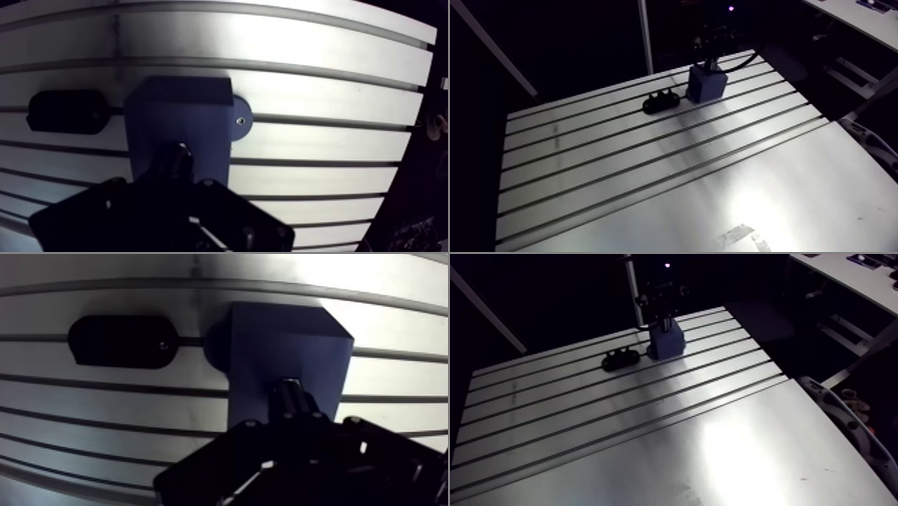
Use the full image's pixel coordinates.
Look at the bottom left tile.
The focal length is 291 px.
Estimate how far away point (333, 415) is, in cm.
18.8
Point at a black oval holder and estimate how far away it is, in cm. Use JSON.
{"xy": [121, 342], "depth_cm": 22.5}
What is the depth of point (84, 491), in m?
0.335
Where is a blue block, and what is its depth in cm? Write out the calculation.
Location: (297, 347)
Edge pixels: (230, 364), (347, 367)
Span in pixels = sqrt((347 - 230)^2 + (367 - 364)^2) = 117 px
Actual span: about 7.3 cm
Depth = focal length * actual span / span in pixels = 291 * 7.3 / 117 = 18.2 cm
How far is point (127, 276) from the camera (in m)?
0.213
